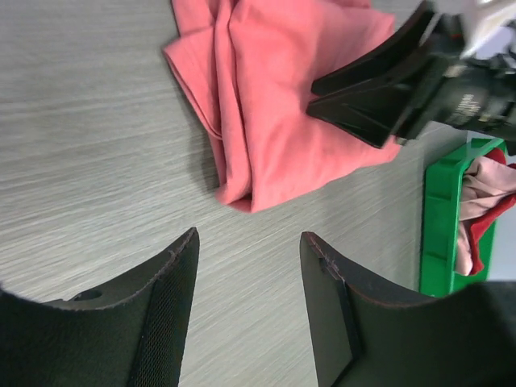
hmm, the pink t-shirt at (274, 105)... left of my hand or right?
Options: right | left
right
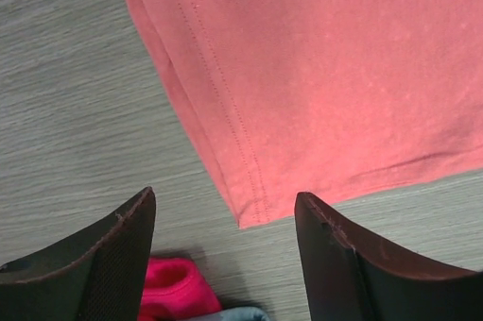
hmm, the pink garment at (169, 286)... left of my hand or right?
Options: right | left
left
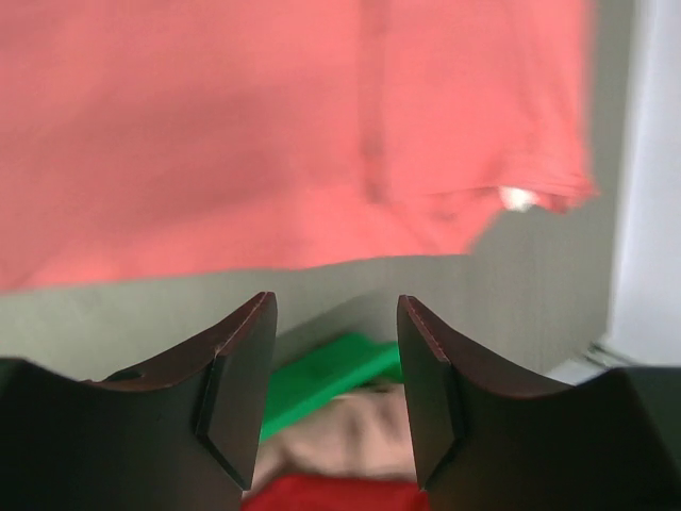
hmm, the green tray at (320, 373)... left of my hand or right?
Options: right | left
left
